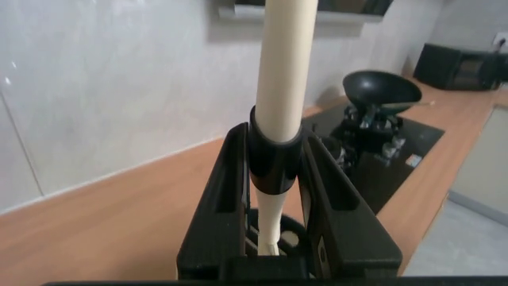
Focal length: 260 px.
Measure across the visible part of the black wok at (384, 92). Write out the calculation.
True size ≈ 25.3 cm
Opposite edges: (343, 85), (420, 99)
Size in pixels = √((420 − 343)² + (99 − 85)²) = 78 px
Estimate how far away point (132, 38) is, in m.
0.505
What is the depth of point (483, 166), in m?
1.276
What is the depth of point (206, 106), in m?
0.711
